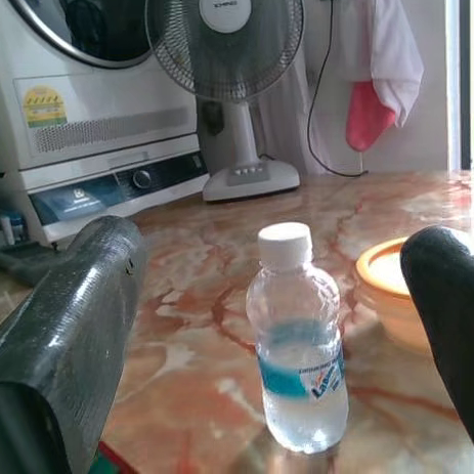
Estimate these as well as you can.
| the fan vs the bottle closest | The bottle. |
| the bottle aperture needed | 50 mm. |
| depth to the white machine | 1001 mm. |
| the bottle overall length | 139 mm. |
| the white machine ↔ the fan distance | 379 mm. |
